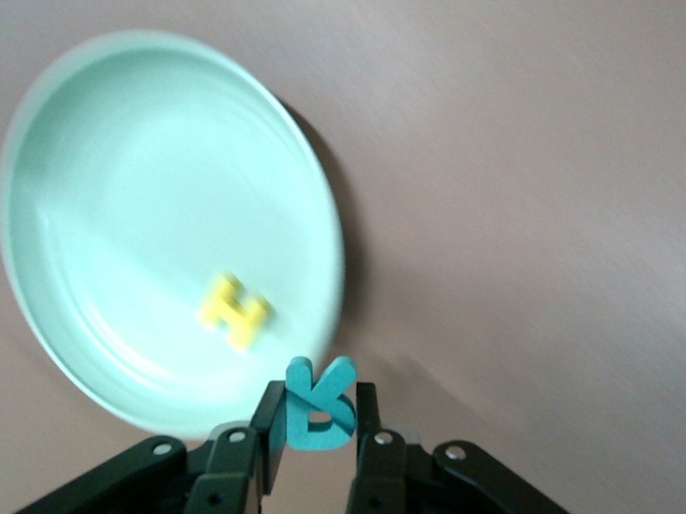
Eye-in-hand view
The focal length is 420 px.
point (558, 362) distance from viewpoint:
19.0 centimeters
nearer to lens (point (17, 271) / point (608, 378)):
point (608, 378)
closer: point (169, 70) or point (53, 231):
point (169, 70)
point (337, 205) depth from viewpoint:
20.3 centimeters
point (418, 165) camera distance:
19.0 centimeters
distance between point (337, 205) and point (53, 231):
17.3 centimeters
